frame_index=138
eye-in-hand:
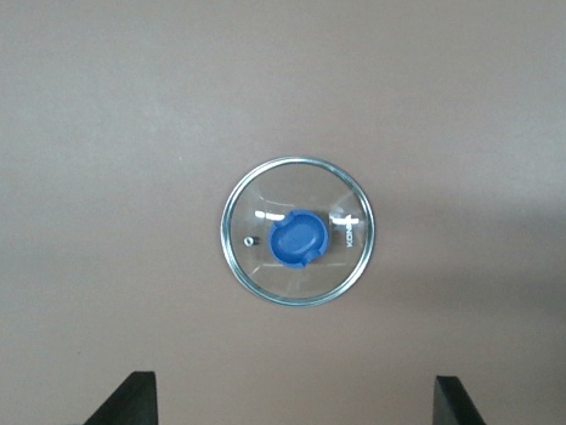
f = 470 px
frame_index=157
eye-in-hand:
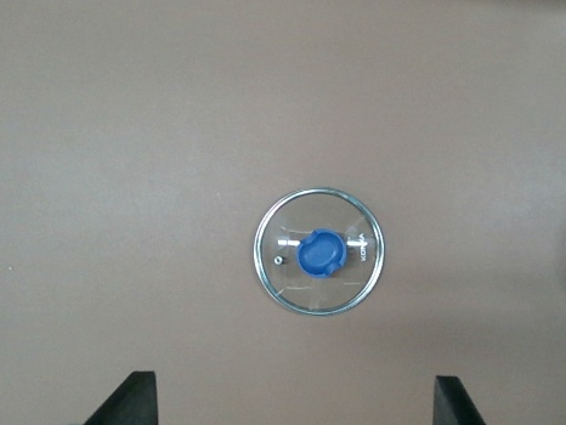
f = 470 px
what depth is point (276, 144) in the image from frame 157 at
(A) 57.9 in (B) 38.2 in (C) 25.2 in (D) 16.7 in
C

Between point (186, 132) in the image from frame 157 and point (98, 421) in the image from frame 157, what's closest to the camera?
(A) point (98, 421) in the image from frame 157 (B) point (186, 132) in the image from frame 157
A

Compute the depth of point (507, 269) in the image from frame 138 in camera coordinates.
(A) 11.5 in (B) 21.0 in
B

